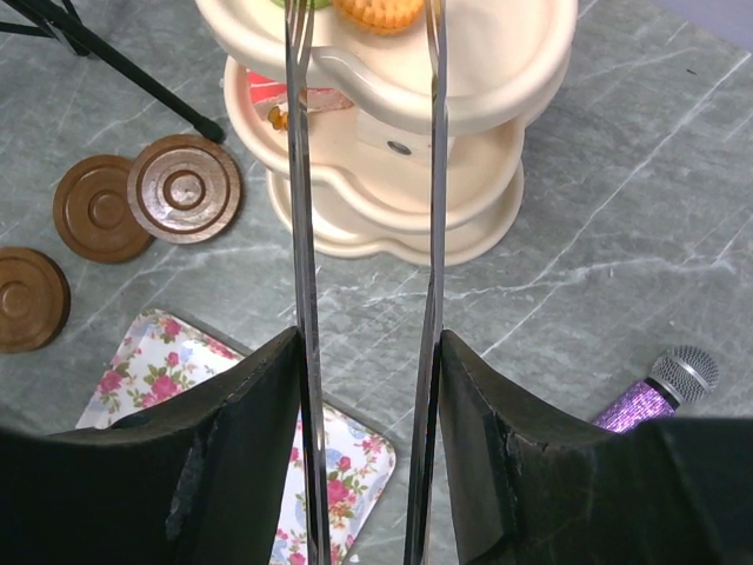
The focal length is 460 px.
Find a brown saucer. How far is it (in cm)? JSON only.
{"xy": [184, 181], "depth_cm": 45.9}
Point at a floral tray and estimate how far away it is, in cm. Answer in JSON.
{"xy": [162, 358], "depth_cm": 47.0}
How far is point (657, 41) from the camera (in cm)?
45.5
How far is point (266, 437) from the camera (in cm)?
10.4
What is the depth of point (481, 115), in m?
0.198
